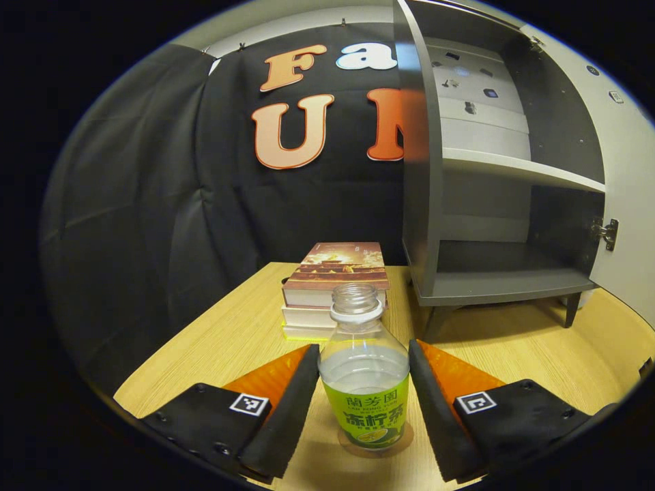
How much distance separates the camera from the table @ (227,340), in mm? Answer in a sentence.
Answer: From where the picture was taken, the table @ (227,340) is about 362 mm away.
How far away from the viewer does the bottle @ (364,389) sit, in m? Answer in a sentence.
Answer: The camera sees the bottle @ (364,389) at a depth of 0.10 m.
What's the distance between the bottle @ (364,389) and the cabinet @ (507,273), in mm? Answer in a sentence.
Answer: The actual distance between the bottle @ (364,389) and the cabinet @ (507,273) is close to 353 mm.
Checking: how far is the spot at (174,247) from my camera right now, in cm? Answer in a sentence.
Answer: Relative to the camera, the spot at (174,247) sits at a depth of 70 cm.
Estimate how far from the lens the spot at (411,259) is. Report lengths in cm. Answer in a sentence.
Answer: The spot at (411,259) lies at roughly 36 cm from the camera.
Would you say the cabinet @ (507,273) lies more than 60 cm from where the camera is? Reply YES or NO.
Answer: NO.
